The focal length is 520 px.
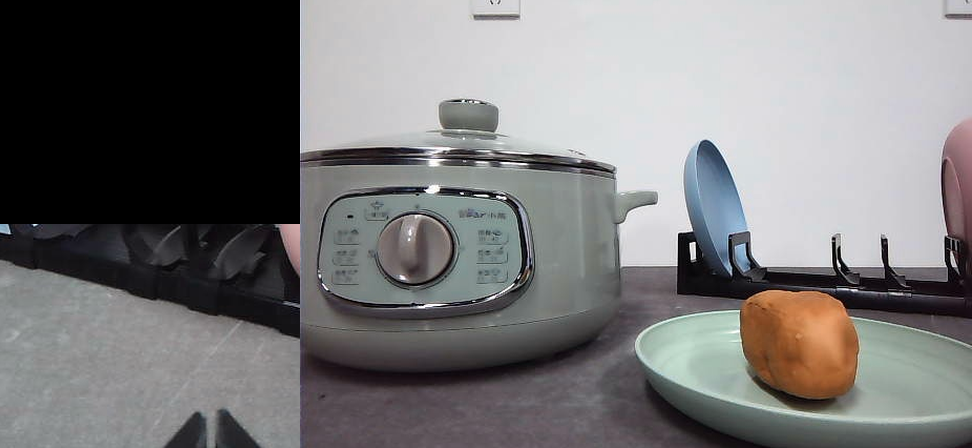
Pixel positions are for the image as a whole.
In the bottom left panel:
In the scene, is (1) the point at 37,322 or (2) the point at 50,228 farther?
(2) the point at 50,228

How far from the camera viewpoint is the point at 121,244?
1.498 feet

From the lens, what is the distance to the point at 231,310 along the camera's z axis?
358mm

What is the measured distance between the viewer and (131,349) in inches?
13.56

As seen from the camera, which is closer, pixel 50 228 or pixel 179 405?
pixel 179 405

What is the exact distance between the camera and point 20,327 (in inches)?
14.92

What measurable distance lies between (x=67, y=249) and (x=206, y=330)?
13.9 cm

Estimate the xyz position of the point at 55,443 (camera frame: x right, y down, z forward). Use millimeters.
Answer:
(-49, 57, 288)

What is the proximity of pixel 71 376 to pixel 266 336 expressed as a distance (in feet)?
0.419

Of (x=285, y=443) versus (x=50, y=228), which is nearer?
(x=285, y=443)

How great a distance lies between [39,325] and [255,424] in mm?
176

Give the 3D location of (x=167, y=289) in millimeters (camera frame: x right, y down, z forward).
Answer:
(12, -34, 380)

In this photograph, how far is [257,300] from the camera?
13.43 inches

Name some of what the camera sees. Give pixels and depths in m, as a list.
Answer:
- black dish rack (211, 276): 0.362 m

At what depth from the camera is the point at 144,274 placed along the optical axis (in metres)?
0.382

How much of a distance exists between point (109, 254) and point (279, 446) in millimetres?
241

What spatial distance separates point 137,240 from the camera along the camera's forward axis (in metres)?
0.380

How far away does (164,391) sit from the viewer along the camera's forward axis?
310mm
